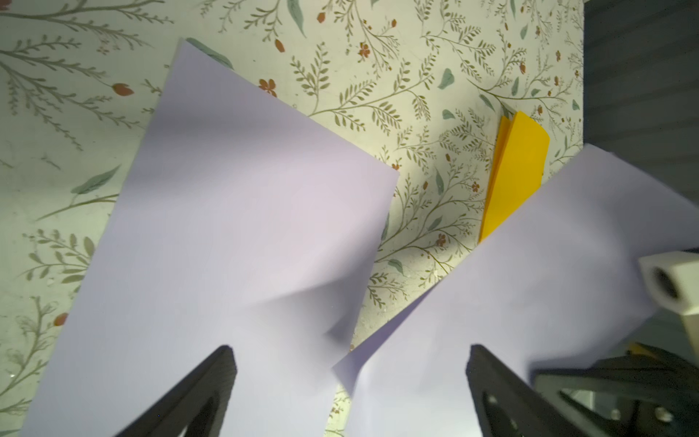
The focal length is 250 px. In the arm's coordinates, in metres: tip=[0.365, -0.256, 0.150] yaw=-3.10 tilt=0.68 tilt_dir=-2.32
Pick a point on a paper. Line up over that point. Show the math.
Paper: at (236, 249)
Spot straight below the gripper: (273, 279)
Error right in the image: about -0.028 m
Error up in the image: about 0.025 m
Image right, in the arm's axes = (cos(yaw), sin(yaw)) = (cos(-3.10), sin(-3.10)) = (-0.999, -0.042)
Image up, in the arm's axes = (-sin(yaw), cos(yaw)) = (0.042, -0.999)
Move = error right * image right + error up * image up = -0.028 * (-0.999, -0.042) + 0.025 * (0.042, -0.999) = (0.029, -0.024) m
New position = tip + move = (0.365, -0.256) + (0.029, -0.024) = (0.394, -0.280) m
Length of the move = sqrt(0.029^2 + (-0.024)^2) = 0.038 m
Lined up before the move (within 0.02 m)? 0.038 >= 0.02, so no
